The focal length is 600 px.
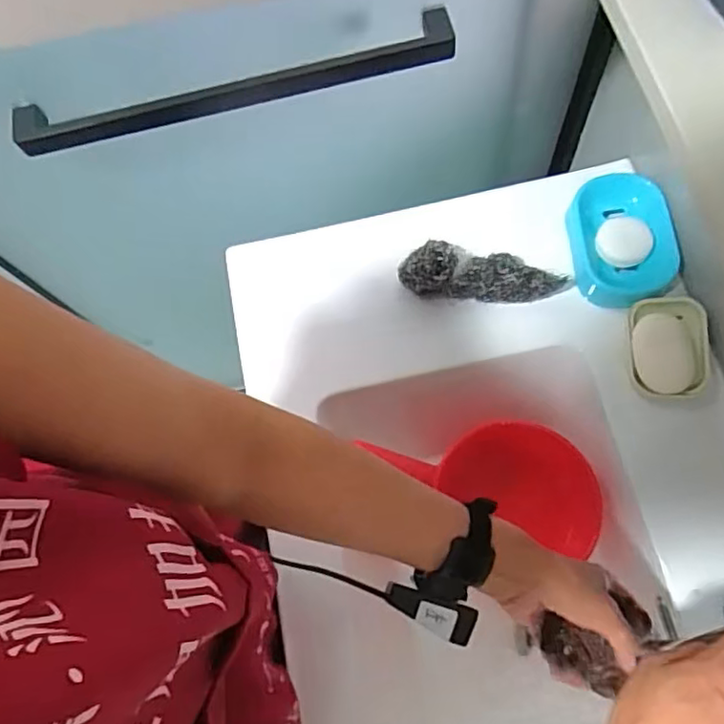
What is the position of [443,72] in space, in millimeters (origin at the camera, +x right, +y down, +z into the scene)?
(88, -311, 641)

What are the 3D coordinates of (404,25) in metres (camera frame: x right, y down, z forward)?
(0.045, -0.357, 0.634)

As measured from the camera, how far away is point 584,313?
0.661 metres

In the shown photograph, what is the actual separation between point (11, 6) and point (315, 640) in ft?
2.024

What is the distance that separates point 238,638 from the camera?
1.045 ft

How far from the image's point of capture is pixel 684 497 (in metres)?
0.629

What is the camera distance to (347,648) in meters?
0.653

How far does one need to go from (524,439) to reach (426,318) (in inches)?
7.00

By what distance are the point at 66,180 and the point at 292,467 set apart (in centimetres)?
48.6

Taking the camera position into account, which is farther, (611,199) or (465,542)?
(611,199)

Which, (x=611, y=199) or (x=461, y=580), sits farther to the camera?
(x=611, y=199)

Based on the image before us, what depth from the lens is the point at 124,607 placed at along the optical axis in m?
0.224

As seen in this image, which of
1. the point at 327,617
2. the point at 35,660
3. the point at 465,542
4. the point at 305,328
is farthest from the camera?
the point at 305,328

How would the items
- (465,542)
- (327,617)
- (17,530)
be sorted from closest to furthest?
(17,530) → (465,542) → (327,617)

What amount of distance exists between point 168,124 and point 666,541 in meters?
0.688

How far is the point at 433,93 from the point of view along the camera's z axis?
0.660 meters

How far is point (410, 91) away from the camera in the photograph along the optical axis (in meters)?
0.652

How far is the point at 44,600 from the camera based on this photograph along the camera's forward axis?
0.658 feet

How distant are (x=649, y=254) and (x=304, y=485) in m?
0.480

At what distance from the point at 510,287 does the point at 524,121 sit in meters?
0.228

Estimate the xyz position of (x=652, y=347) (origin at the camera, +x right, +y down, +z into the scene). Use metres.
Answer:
(0.307, -0.016, 0.632)

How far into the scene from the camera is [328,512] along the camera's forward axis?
0.408 metres

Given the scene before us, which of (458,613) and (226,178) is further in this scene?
(226,178)
